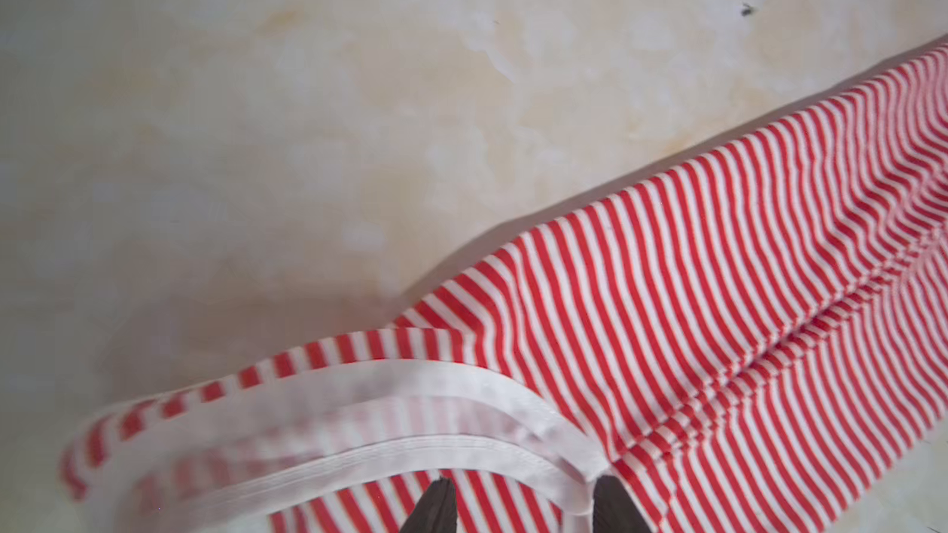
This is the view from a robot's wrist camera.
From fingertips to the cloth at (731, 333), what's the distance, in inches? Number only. 6.2
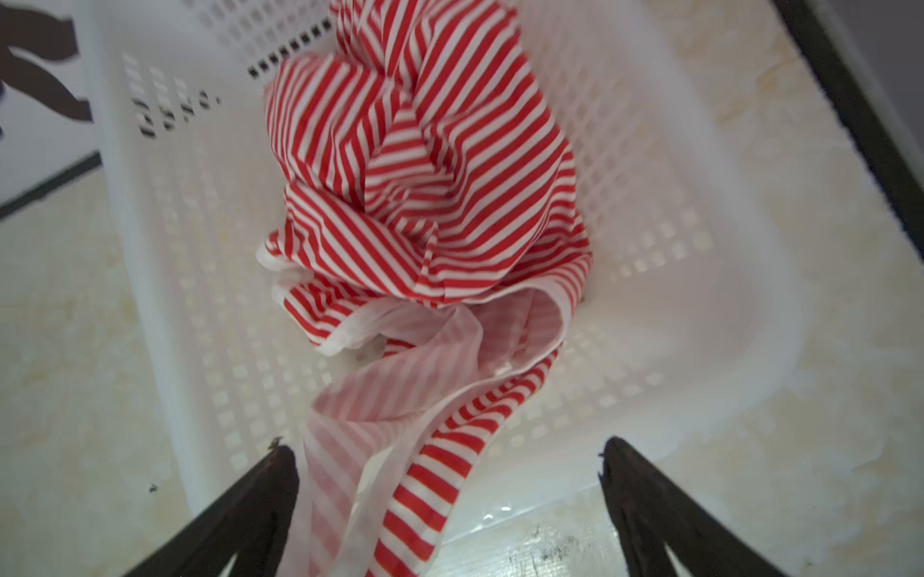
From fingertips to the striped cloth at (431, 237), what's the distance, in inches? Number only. 4.9
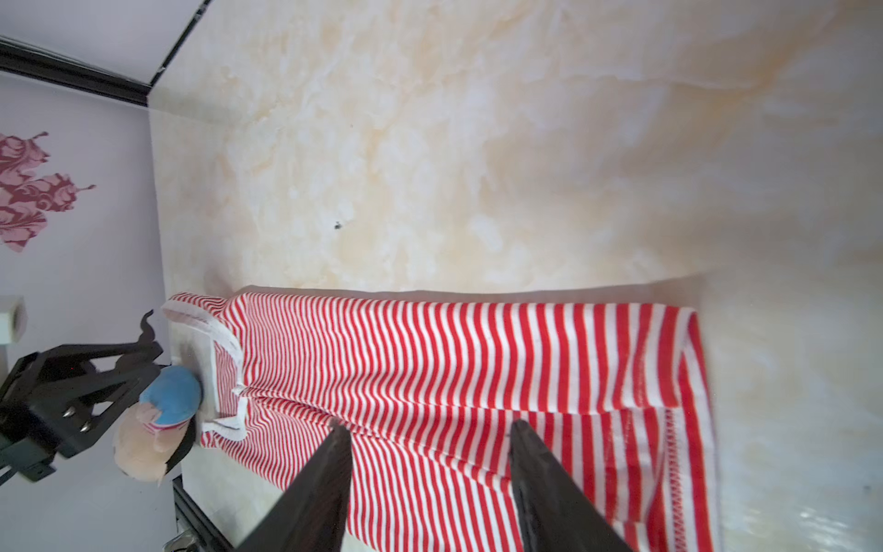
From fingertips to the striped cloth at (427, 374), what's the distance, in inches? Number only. 4.9
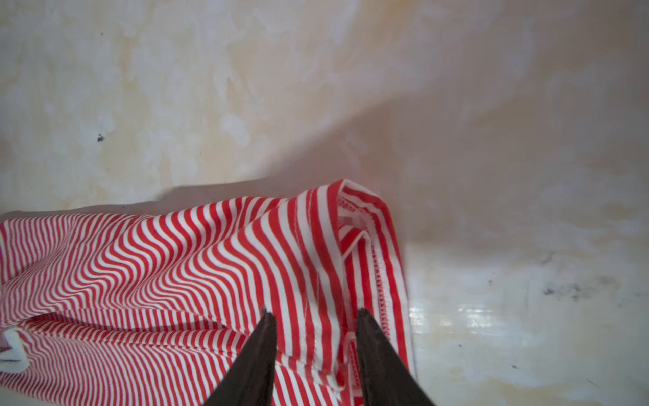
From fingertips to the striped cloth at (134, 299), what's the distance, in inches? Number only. 7.6
